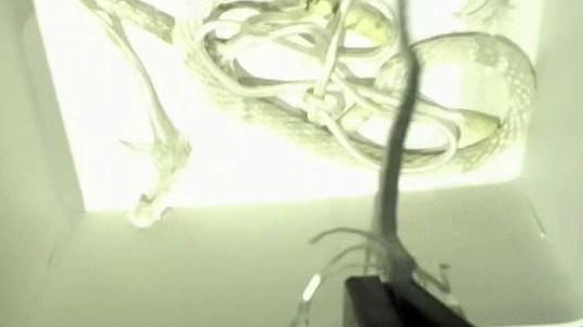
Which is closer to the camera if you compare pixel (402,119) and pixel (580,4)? pixel (580,4)
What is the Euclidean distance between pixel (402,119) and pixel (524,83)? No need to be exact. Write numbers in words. eighty-six millimetres
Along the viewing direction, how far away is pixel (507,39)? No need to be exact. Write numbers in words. five hundred fifty-six millimetres
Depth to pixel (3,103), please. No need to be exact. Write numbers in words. five hundred seventeen millimetres
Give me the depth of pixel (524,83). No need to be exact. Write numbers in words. five hundred sixty-five millimetres
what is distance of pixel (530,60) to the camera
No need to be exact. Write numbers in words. five hundred sixty-seven millimetres
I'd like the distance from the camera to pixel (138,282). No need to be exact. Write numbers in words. five hundred forty-nine millimetres
